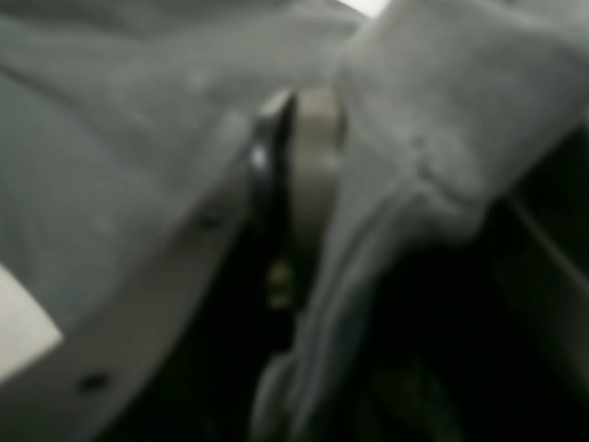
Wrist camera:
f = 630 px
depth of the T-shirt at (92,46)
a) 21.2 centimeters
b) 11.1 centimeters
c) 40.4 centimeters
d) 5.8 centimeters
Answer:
a
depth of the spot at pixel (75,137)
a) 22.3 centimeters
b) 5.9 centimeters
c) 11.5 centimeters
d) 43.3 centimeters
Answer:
a
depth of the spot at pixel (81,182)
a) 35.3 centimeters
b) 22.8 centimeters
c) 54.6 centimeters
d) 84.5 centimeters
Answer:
b
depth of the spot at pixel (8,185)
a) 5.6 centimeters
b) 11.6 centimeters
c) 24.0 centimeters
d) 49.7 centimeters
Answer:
c
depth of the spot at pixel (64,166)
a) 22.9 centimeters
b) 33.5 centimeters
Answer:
a
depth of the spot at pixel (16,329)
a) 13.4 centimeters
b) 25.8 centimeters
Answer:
b
